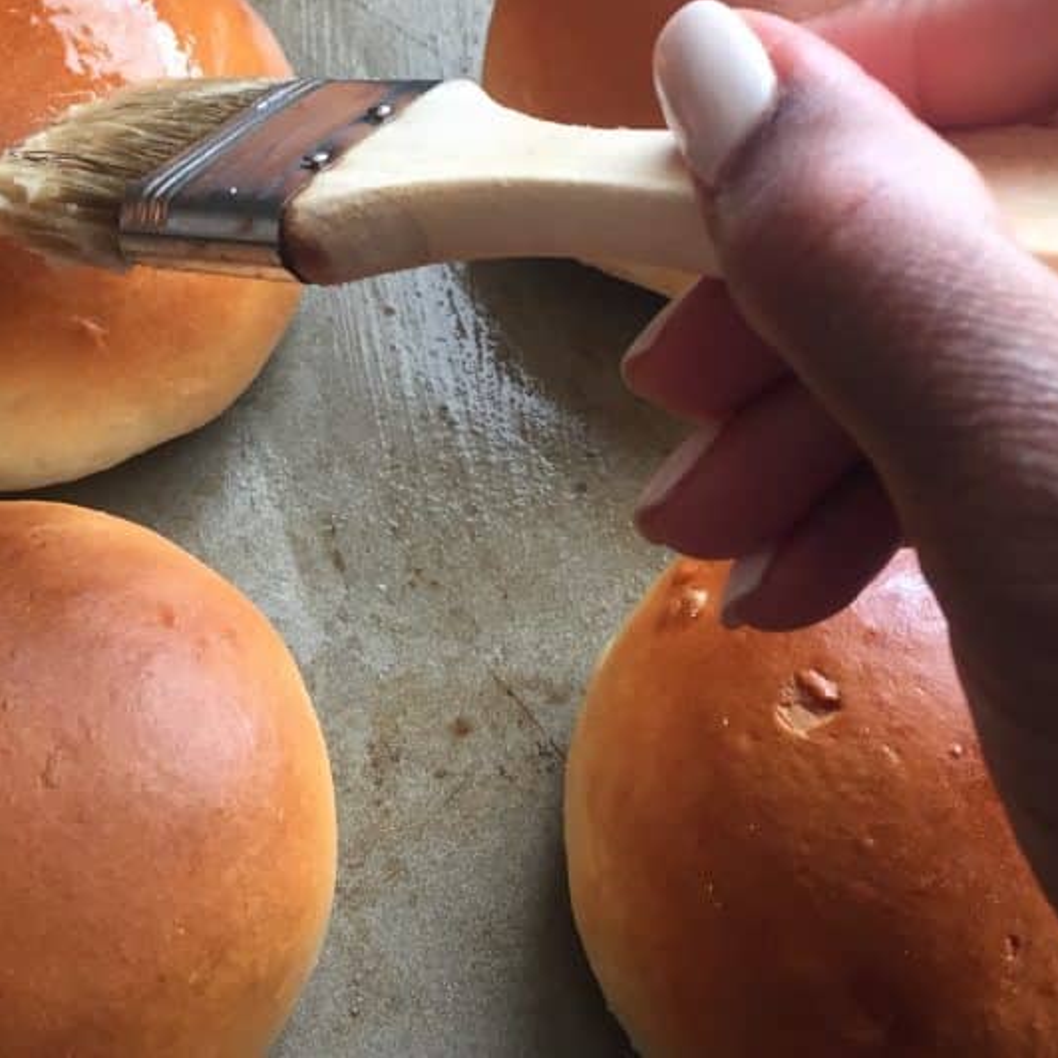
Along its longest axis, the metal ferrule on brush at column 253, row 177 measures 3.8 cm.
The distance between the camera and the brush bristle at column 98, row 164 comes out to 31.4 cm.
